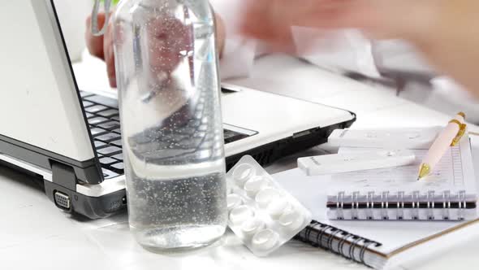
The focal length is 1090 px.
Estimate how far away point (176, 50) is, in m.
0.826
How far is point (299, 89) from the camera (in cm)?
134.4
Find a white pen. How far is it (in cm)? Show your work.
Position in the image: (442, 144)
Opposite edges: (417, 179), (464, 114)
Size in pixels = sqrt((464 - 417)^2 + (179 - 114)^2) = 80 px
Actual size: about 6.6 cm
Distance from the camera = focal length * actual size / size in pixels = 1090 * 6.6 / 80 = 89.9 cm
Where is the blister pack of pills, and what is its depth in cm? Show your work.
Position in the image: (261, 208)
Opposite edges: (235, 165), (283, 243)
Size in pixels = sqrt((283 - 235)^2 + (243 - 165)^2) = 92 px
Actual size: about 7.3 cm
Distance from the camera = focal length * actual size / size in pixels = 1090 * 7.3 / 92 = 86.5 cm
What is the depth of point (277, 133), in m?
1.010
